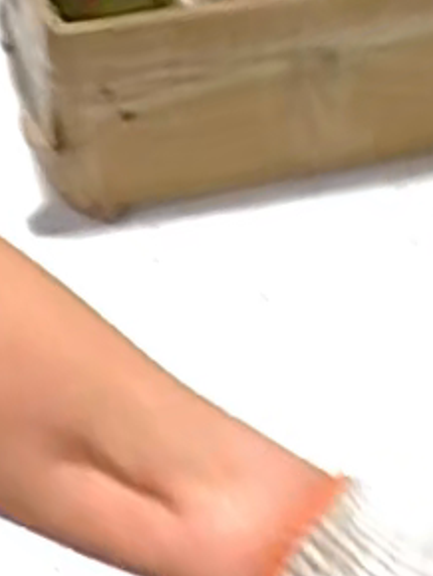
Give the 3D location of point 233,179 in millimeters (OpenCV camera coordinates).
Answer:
(10, -63, 657)

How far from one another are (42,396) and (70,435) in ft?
0.040

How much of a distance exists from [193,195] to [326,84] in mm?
101

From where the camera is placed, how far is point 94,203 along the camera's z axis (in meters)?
0.641

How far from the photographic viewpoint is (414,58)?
0.607 metres

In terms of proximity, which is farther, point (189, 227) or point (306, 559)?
point (189, 227)

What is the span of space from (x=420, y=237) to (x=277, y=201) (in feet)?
0.276

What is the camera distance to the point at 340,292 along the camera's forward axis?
63.8 centimetres

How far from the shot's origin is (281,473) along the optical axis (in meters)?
0.288

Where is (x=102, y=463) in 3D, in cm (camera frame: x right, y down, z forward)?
(-2.9, 4.4, 28.1)

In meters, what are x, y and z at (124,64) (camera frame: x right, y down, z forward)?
(-0.047, -0.113, 0.570)

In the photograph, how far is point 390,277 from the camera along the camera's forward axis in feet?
2.112

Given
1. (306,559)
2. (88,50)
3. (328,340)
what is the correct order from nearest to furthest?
(306,559)
(88,50)
(328,340)

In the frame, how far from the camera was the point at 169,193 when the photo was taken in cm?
65.2

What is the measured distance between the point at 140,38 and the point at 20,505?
0.328 m

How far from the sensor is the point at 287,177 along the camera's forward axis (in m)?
0.665

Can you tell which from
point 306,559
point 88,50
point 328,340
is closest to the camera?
point 306,559

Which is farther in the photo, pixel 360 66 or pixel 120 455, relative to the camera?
pixel 360 66

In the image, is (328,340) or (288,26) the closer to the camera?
(288,26)

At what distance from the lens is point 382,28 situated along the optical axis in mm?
587

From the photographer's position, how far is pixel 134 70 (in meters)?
0.572
